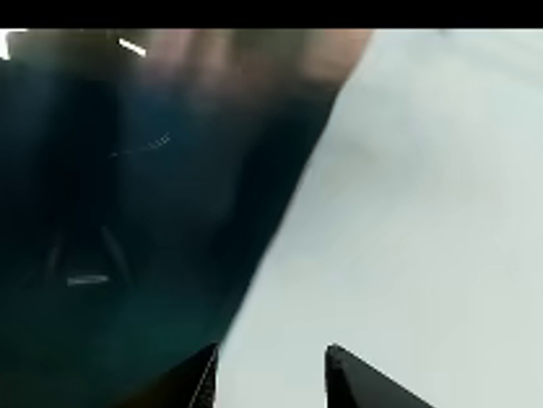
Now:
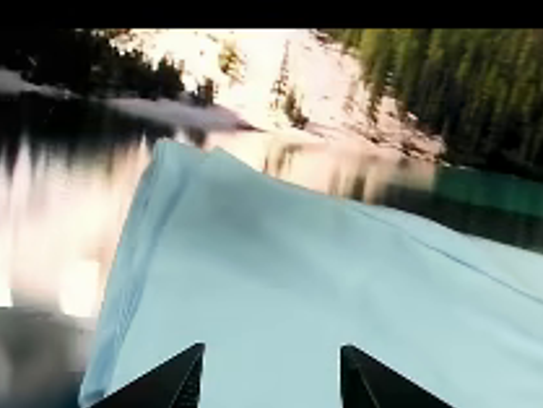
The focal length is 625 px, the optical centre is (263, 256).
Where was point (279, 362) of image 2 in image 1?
[531, 147]
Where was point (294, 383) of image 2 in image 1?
[534, 177]
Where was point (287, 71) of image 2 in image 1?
out of view
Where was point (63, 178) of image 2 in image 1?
out of view
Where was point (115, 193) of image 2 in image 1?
out of view
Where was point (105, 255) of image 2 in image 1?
out of view
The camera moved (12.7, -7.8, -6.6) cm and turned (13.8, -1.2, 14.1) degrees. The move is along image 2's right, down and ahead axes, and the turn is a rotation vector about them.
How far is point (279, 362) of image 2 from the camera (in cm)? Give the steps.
In image 1: (531, 147)
Lens distortion: small
Corrected for the turn = (531, 147) rotated by (-13.8, 1.2, -14.1) degrees = (524, 234)
Parallax in x = 524 - 279 = 245 px
Pixels from centre = 524 - 263 = 261 px
Depth = (focal length × move right - pixels from centre × move ahead) / parallax = (625 × 12.7 - 261 × (-6.6)) / 245 = (7937.5 - (-1722.6)) / 245 = 9660.1 / 245 = 39.4 cm
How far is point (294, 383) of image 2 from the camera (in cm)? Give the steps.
In image 1: (534, 177)
Lens distortion: small
Corrected for the turn = (534, 177) rotated by (-13.8, 1.2, -14.1) degrees = (537, 262)
Parallax in x = 537 - 294 = 243 px
Pixels from centre = 537 - 263 = 274 px
Depth = (focal length × move right - pixels from centre × move ahead) / parallax = (625 × 12.7 - 274 × (-6.6)) / 243 = (7937.5 - (-1808.4)) / 243 = 9745.9 / 243 = 40.1 cm
